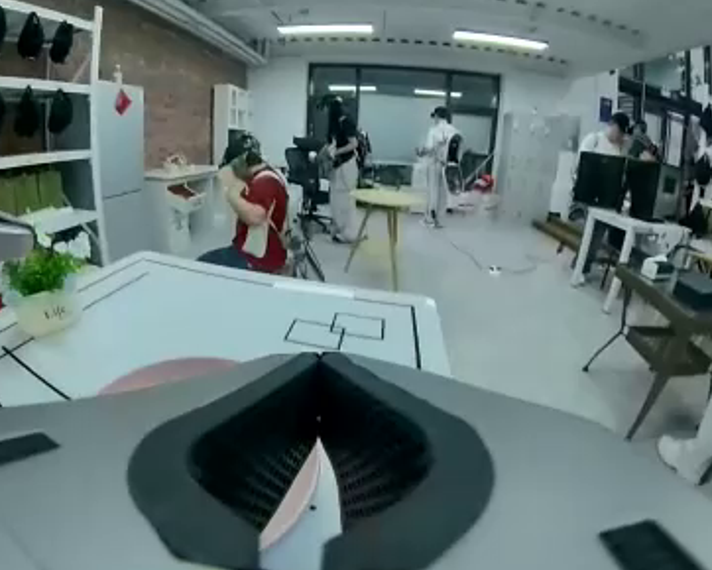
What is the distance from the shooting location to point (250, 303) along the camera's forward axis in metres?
0.59

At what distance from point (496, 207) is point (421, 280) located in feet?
9.88

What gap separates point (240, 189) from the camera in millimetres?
1573

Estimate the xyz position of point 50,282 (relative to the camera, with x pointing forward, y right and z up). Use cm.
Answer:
(35.8, -50.3, -2.8)

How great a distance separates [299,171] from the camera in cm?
366.4

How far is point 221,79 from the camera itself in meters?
3.60

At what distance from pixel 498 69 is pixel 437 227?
302.3cm

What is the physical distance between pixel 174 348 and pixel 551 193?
5.62 metres

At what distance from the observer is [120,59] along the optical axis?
179.7 centimetres

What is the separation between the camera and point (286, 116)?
4638 mm

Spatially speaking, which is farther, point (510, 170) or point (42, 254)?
point (510, 170)

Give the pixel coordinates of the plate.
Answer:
(168, 376)

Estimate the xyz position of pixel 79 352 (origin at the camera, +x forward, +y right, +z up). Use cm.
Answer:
(37.8, -43.7, -13.8)

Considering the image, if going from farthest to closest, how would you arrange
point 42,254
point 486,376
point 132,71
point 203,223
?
point 203,223 > point 132,71 > point 486,376 > point 42,254

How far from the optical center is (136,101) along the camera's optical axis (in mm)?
1626

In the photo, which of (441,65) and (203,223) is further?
(441,65)

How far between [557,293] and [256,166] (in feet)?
8.95

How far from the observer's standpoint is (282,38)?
3807mm
